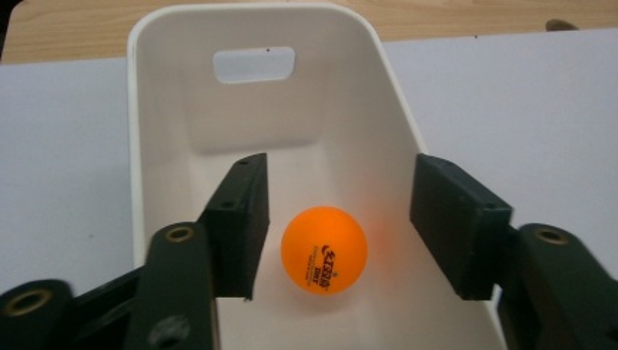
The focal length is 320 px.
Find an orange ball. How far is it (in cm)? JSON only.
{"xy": [322, 241], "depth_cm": 14.2}
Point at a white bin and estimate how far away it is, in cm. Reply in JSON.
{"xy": [321, 114], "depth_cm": 19.7}
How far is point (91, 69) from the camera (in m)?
0.230
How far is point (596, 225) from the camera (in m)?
0.228
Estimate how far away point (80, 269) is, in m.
0.174
